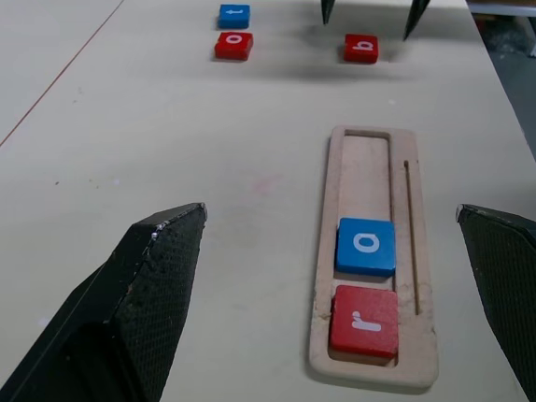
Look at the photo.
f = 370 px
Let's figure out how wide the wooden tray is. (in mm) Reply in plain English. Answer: Width-wise, the wooden tray comes in at 61mm.
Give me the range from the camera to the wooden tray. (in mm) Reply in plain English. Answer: From the lens, the wooden tray is about 243mm away.
